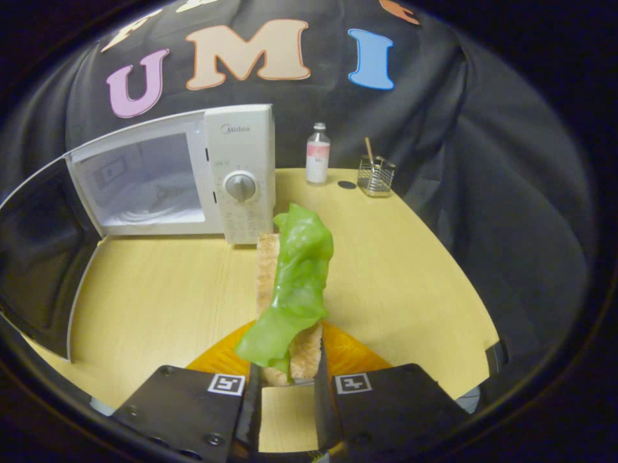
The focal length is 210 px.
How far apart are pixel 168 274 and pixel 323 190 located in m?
0.489

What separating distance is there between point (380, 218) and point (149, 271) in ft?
1.768

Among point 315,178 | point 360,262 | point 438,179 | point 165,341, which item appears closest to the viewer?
point 165,341

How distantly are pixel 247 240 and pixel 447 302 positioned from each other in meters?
0.394

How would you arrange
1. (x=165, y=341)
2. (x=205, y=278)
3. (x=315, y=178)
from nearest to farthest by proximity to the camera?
(x=165, y=341)
(x=205, y=278)
(x=315, y=178)

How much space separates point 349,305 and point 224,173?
28.3 cm

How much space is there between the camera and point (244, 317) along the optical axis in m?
0.250

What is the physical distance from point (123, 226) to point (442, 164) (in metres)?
1.210

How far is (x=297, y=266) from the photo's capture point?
109 millimetres

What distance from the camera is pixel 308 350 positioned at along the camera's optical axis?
0.304 ft

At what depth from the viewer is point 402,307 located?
0.292 metres

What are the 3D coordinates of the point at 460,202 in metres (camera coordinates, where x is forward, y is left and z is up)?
(0.799, -0.748, 0.165)

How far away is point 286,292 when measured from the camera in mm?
102

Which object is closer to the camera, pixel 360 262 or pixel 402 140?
pixel 360 262

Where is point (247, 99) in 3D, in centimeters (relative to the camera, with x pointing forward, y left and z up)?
(52.4, 18.6, 49.7)

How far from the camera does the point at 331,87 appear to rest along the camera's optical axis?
1.812ft

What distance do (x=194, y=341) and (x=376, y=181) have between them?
62.9 cm

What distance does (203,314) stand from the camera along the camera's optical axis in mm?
241

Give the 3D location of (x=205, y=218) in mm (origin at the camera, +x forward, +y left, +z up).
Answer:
(330, 182, 27)

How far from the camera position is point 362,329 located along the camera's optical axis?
25.6cm

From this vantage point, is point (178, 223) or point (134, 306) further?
point (178, 223)

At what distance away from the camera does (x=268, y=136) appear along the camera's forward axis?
238 mm
